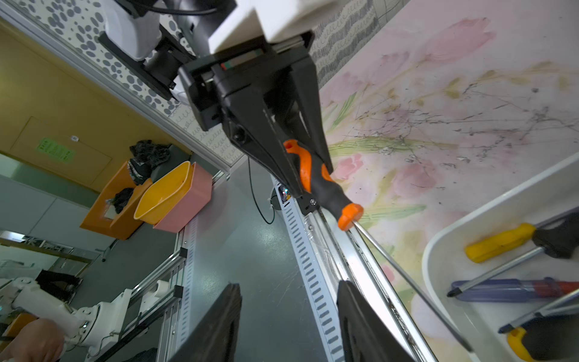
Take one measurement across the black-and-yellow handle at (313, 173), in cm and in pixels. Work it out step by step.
True size: about 7.8 cm
Edge pixels: (285, 141), (353, 221)
Size in the image = sqrt((353 - 285)^2 + (221 - 141)^2) = 105 px
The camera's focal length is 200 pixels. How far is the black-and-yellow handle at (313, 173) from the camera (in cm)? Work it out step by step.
Distance = focal length * true size / size in the image = 200 * 7.8 / 105 = 14.9 cm
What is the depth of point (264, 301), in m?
0.404
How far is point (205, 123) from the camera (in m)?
0.154
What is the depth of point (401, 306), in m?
0.272
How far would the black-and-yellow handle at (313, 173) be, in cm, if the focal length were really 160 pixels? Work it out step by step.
Distance = focal length * true size / size in the image = 160 * 7.8 / 105 = 11.9 cm
